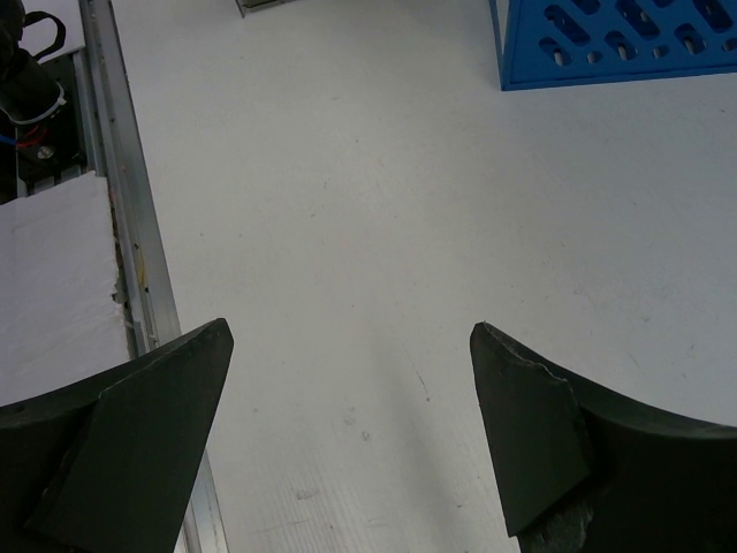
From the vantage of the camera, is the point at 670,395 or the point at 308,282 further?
the point at 308,282

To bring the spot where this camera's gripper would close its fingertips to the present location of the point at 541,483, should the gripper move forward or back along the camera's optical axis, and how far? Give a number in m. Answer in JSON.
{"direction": "back", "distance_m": 0.058}

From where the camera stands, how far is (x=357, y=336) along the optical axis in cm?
33.2

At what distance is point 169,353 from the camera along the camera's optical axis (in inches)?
4.39

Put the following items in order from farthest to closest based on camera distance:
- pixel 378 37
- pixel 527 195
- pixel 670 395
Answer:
1. pixel 378 37
2. pixel 527 195
3. pixel 670 395

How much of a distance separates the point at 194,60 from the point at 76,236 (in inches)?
9.88

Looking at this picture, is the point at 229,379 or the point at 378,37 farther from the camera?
the point at 378,37

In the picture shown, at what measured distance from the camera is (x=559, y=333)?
1.016ft

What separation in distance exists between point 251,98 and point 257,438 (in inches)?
13.76

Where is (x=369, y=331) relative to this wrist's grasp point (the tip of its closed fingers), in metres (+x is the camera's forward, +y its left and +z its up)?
(0.183, -0.006, -0.019)

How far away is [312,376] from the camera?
12.74 inches

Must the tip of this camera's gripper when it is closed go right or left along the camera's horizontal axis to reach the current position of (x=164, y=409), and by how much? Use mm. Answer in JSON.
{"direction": "left", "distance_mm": 41}

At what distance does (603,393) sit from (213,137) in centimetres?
45.5

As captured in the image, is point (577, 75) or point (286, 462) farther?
point (577, 75)

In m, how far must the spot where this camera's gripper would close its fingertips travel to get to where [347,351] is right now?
0.182

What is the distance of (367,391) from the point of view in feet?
1.025

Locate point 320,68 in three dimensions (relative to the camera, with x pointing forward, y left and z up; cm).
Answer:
(48.2, 5.2, 23.1)

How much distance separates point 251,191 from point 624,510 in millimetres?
397

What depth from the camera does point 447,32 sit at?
1.563ft

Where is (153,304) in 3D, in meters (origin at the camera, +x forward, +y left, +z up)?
(0.379, 0.182, -0.018)

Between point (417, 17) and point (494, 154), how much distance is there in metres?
0.218

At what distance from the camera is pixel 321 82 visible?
471 mm

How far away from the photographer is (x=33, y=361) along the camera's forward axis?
1.194 ft

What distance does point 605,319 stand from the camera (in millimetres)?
308

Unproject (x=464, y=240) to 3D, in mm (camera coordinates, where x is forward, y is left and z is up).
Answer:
(356, -75, 34)

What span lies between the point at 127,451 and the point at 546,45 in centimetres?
43.1

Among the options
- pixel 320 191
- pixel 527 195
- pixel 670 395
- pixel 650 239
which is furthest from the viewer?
pixel 320 191
